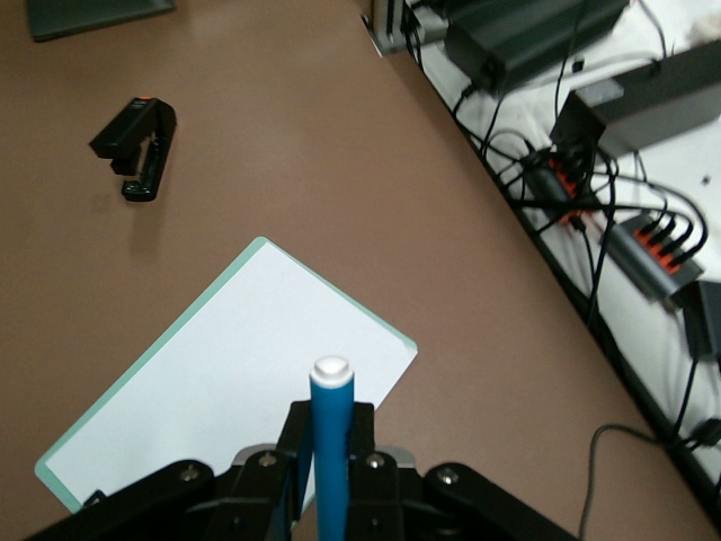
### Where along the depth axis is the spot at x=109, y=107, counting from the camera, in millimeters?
587 mm

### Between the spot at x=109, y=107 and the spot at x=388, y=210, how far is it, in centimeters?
40.9 cm

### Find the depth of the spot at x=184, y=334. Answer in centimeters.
45.0 cm

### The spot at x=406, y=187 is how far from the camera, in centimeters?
53.3 cm

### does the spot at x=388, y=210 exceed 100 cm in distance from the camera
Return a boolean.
false

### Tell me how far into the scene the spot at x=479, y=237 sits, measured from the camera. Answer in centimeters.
50.4 cm

